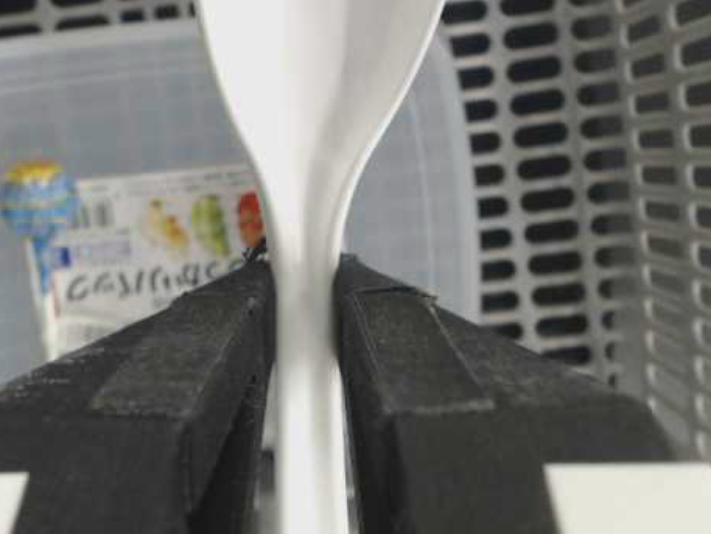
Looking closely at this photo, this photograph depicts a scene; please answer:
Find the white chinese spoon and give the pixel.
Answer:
[324,14]

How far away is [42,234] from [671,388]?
0.837 feet

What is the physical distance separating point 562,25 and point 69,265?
0.736 ft

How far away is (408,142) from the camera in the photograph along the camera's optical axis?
0.356 m

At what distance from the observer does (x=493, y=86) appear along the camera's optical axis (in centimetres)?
42.0

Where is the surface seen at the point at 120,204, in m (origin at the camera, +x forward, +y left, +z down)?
(0.351, 0.084, -0.022)

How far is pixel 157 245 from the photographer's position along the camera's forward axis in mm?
353

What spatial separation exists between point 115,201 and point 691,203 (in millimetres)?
211

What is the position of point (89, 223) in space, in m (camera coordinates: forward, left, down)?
(0.351, 0.095, -0.016)

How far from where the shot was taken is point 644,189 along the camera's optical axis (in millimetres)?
403

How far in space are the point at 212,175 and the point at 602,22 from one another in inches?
7.03

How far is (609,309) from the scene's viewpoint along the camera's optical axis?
43.5 cm

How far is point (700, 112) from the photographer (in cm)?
35.3

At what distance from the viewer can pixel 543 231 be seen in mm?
434

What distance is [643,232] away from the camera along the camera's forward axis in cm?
41.0
